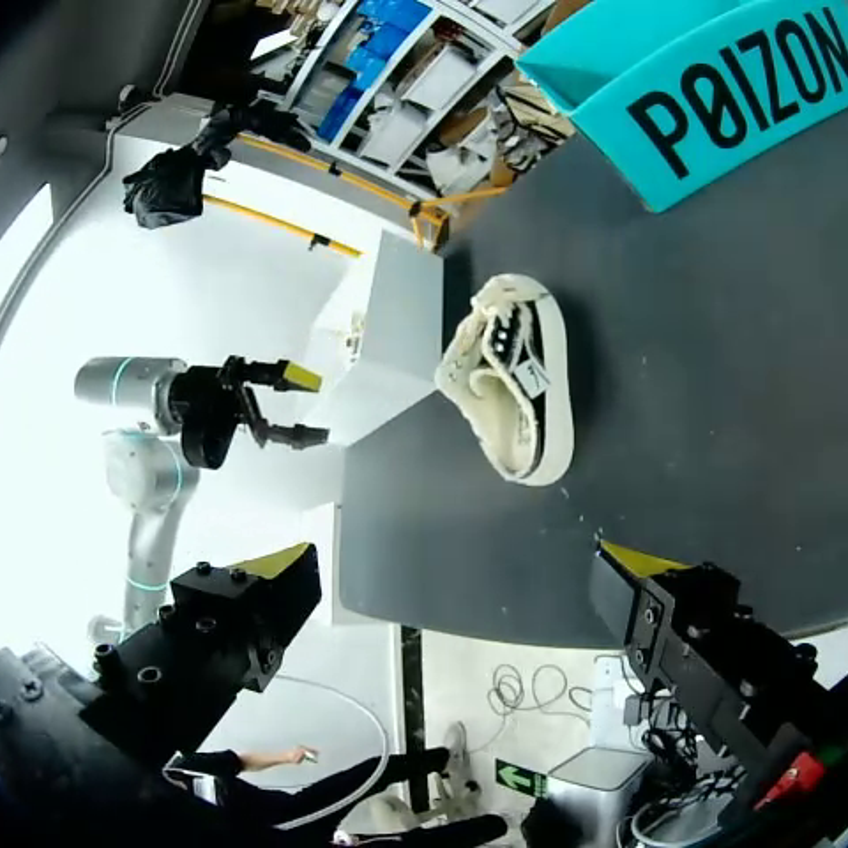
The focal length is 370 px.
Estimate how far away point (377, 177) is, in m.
2.101
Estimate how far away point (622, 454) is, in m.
0.308
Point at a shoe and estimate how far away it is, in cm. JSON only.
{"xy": [513, 380], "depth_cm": 33.7}
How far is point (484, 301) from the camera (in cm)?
39.3
